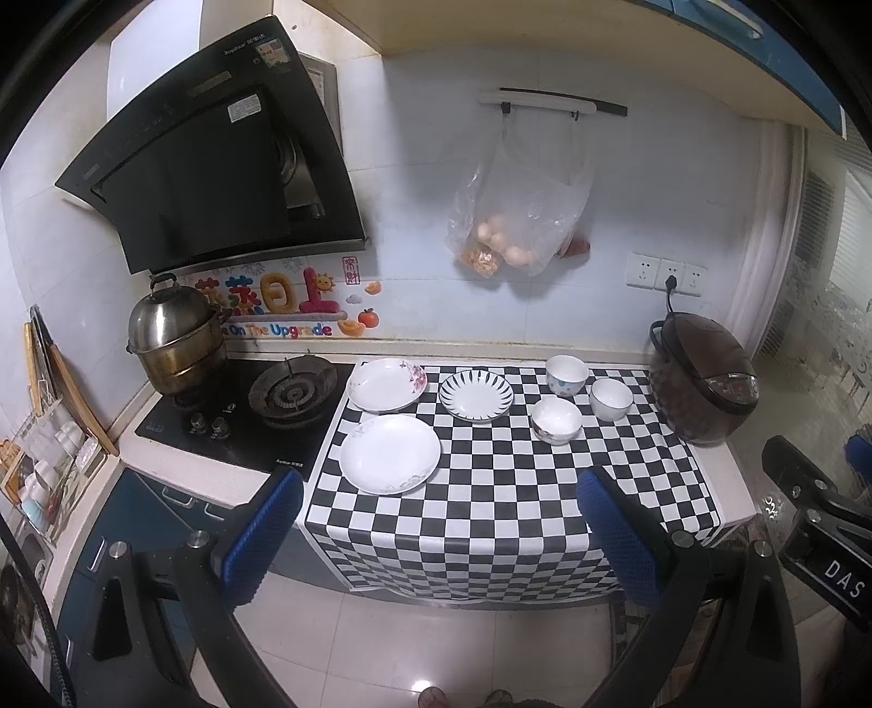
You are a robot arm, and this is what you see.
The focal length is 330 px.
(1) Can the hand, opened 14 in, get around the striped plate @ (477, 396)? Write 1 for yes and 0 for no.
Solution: 1
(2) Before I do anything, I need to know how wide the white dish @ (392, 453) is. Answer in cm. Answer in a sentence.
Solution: The physical width of the white dish @ (392, 453) comes out to 21.6 cm.
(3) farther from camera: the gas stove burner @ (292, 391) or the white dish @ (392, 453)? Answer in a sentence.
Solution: Of the pair the gas stove burner @ (292, 391) and the white dish @ (392, 453), the one farther out is the gas stove burner.
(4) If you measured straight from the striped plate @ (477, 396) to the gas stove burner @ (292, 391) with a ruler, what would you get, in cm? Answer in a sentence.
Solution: The Euclidean distance from the striped plate @ (477, 396) to the gas stove burner @ (292, 391) measures 48.9 cm.
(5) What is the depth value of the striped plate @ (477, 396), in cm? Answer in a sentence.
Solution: In camera coordinates, the striped plate @ (477, 396) has a depth of 82.6 cm.
